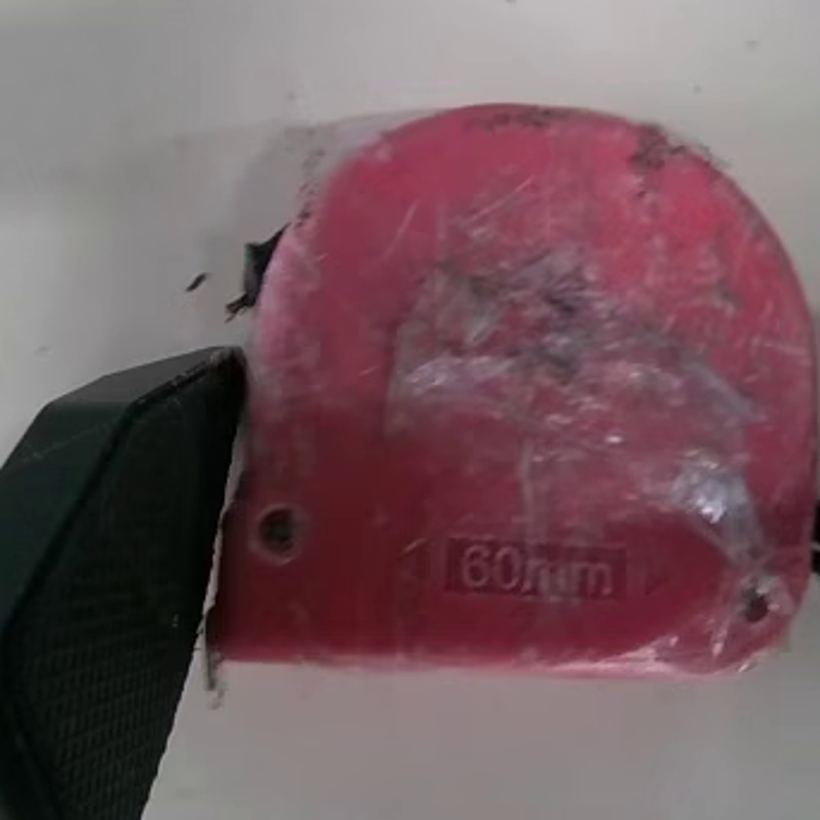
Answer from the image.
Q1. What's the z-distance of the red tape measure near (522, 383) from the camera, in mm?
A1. 87 mm

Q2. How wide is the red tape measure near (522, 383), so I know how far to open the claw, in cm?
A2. 5.4 cm

